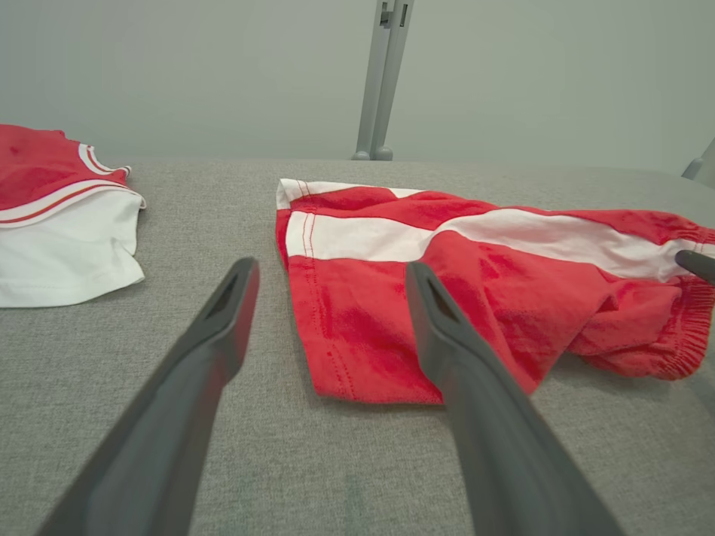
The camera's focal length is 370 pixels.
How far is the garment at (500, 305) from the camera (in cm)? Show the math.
Real span ≈ 24.1 cm
Opposite edges: (290, 287), (709, 324)
Apparent span = √((709 − 290)² + (324 − 287)²) = 421 px
Depth = focal length × real span ÷ apparent span = 370 × 24.1 ÷ 421 = 21.2 cm
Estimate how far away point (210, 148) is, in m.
0.677
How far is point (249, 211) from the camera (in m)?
0.308
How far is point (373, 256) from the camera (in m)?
0.239
